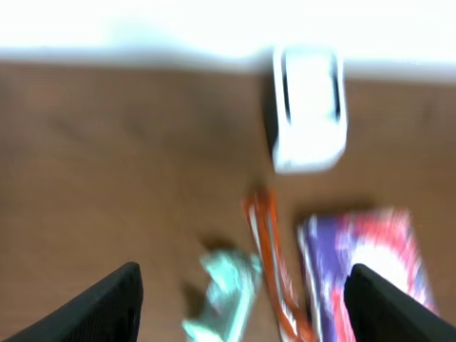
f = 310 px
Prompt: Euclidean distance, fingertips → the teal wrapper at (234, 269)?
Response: ~8.3 in

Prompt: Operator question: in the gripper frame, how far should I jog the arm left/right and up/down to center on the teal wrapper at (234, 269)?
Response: 0.3 in left, 5.6 in down

